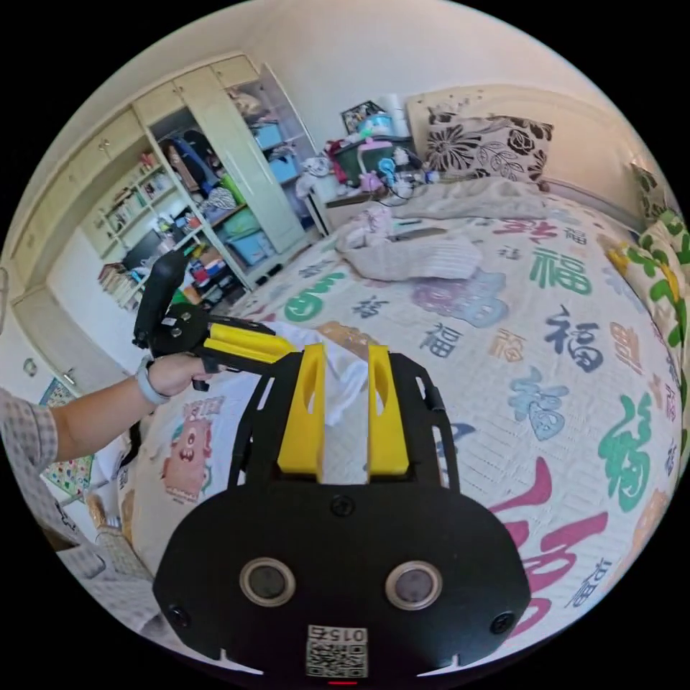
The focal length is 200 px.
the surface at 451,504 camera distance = 4.1 cm
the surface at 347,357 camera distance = 26.4 cm
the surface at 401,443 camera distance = 6.4 cm
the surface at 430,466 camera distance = 5.7 cm
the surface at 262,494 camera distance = 4.5 cm
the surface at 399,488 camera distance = 4.7 cm
